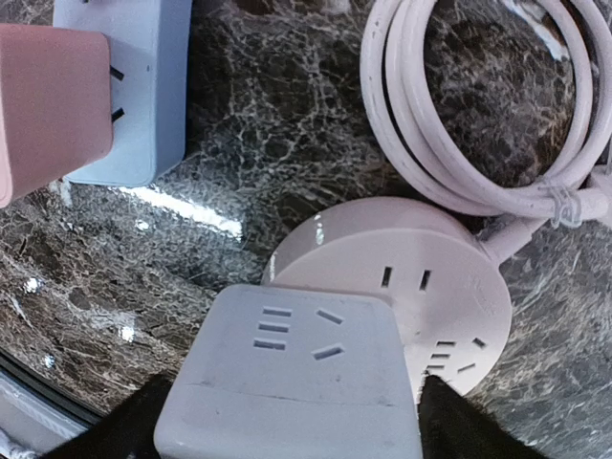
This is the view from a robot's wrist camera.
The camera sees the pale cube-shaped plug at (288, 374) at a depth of 67 millimeters.
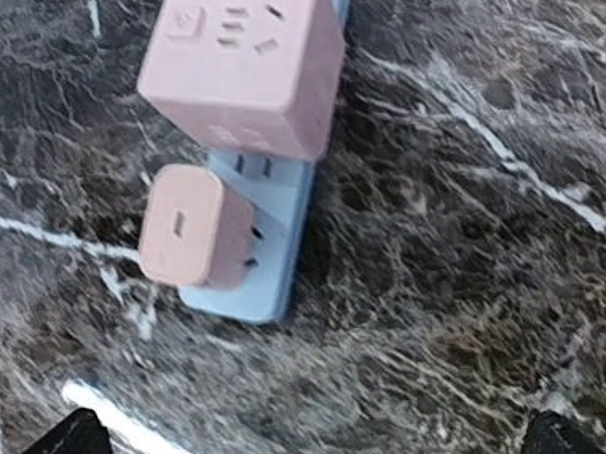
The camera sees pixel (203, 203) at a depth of 189 millimeters.
